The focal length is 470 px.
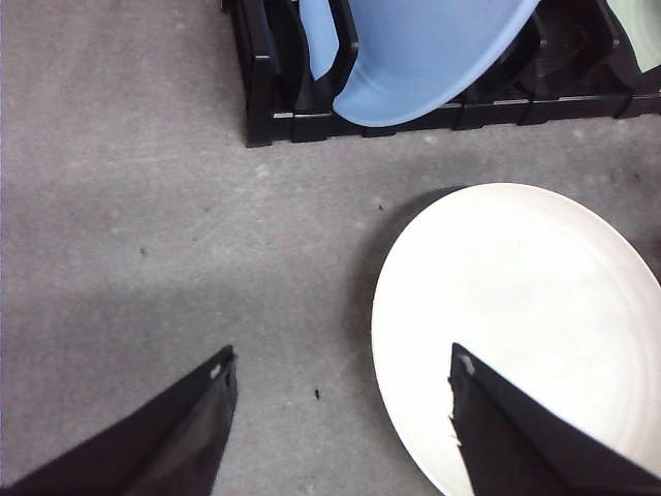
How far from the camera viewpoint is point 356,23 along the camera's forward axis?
1.026ft

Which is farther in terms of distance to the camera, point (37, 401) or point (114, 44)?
point (114, 44)

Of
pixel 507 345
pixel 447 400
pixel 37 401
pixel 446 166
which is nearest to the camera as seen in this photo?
pixel 37 401

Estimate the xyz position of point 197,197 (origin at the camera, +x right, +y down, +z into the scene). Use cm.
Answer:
(-8.8, -3.0, 28.3)

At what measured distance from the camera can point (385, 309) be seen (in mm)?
265

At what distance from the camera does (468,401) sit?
0.347ft

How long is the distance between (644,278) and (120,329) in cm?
32.7

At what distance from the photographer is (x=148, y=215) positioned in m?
0.272

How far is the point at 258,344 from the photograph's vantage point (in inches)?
10.35

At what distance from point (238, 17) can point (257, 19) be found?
0.260 ft

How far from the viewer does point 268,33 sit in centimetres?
24.1

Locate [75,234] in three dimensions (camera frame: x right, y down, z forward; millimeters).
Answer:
(-147, -7, 259)

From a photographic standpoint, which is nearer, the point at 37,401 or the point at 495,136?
the point at 37,401

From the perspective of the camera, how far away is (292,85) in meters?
0.297

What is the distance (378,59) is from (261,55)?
0.094 m

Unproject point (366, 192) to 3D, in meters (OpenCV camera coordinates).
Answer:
(0.015, -0.036, 0.312)

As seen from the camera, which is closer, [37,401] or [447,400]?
[37,401]

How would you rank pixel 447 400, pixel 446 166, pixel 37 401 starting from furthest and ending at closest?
pixel 446 166
pixel 447 400
pixel 37 401

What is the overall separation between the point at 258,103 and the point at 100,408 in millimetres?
180

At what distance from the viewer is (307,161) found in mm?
309

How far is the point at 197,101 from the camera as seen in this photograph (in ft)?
0.999

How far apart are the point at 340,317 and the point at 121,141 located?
0.169 meters
